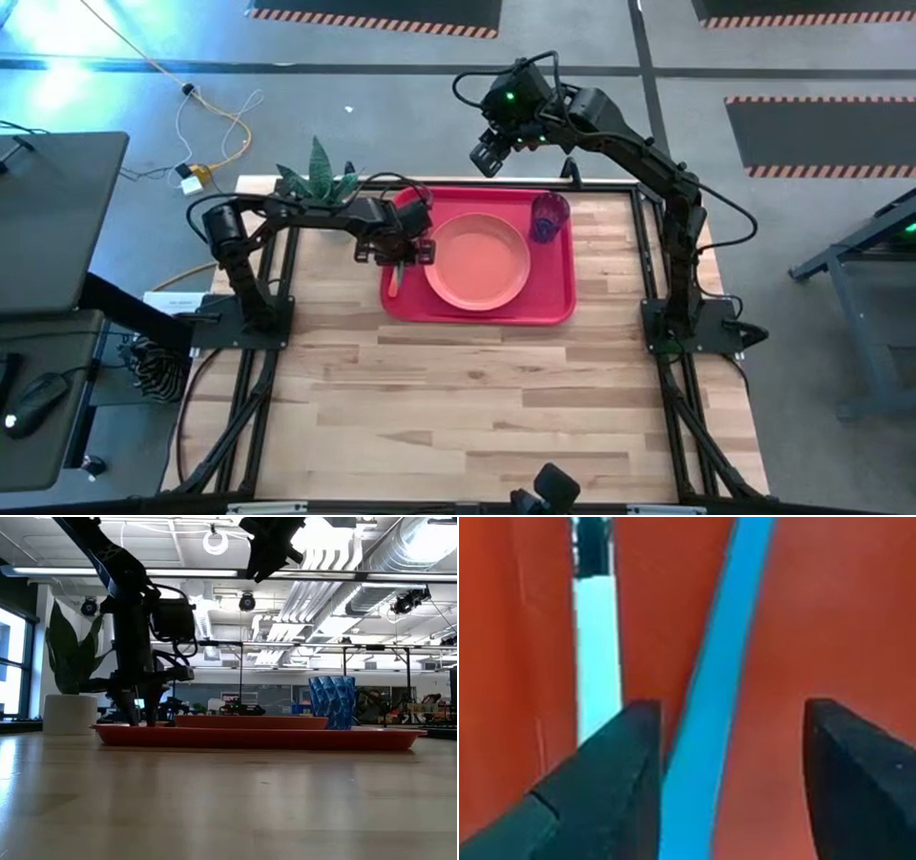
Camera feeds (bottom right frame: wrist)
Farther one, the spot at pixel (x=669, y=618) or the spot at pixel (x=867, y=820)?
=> The spot at pixel (x=669, y=618).
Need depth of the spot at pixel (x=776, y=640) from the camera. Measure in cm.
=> 11.5 cm.
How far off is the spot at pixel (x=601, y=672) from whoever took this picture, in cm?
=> 11.2 cm.
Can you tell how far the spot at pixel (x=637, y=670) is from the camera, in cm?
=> 11.6 cm.
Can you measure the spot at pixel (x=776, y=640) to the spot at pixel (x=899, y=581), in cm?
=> 2.1 cm.
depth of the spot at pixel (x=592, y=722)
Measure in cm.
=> 11.4 cm.
